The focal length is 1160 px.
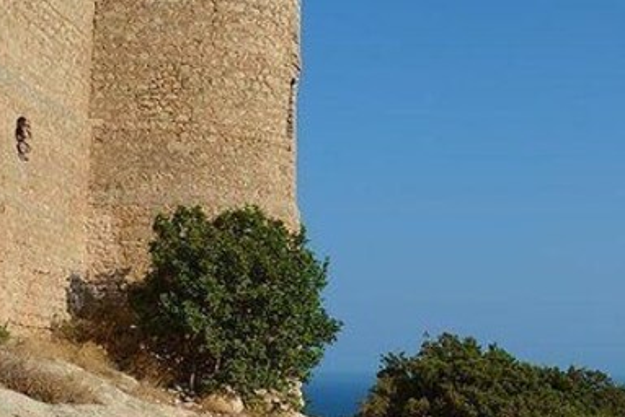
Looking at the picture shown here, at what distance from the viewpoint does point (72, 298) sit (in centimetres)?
1911

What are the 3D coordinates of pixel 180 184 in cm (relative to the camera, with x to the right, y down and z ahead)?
(-218, -39, 1958)

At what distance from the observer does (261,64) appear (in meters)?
20.3

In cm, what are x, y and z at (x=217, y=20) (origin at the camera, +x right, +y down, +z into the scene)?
(-161, -323, 2011)

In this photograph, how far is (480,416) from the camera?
47.2ft

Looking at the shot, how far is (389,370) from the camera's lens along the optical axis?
16.7m

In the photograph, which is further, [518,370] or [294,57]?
[294,57]

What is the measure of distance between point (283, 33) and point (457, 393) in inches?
330

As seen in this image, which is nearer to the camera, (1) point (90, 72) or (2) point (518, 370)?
(2) point (518, 370)

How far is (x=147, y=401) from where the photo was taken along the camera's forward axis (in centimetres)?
1519

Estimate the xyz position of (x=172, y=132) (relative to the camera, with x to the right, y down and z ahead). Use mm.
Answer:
(-2338, -1273, 19771)

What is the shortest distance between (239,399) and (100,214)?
4407mm

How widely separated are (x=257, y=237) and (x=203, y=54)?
3.74 metres

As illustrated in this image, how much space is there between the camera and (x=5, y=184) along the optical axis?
16.8 metres

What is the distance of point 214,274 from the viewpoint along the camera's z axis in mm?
17457

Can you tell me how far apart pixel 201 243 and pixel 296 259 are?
1.50 meters

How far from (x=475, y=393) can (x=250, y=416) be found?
387 centimetres

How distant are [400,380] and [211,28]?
23.9 feet

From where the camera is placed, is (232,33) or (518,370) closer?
(518,370)

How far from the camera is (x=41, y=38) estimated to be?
18000 mm

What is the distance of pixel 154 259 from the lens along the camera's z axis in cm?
1801
